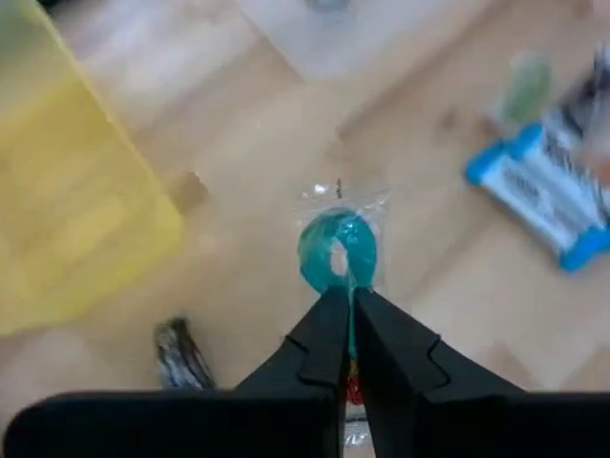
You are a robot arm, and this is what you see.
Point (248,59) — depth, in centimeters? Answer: 31.1 centimeters
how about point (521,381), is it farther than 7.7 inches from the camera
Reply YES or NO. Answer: YES
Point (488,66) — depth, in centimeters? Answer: 29.7 centimeters
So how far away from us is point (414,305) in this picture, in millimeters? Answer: 260 millimeters
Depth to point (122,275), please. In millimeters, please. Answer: 262 millimeters
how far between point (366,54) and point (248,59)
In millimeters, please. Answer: 89 millimeters
